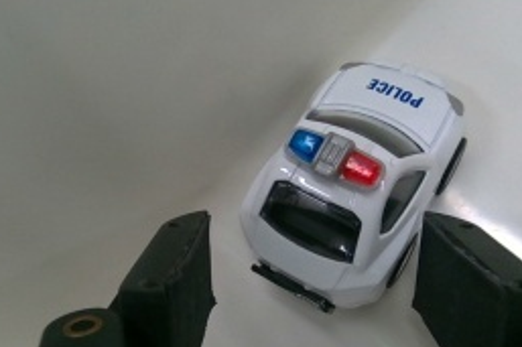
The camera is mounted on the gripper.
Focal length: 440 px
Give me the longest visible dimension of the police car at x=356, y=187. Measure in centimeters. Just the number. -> 6.1
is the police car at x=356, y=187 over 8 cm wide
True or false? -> false
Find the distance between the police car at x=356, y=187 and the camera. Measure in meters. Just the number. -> 0.093
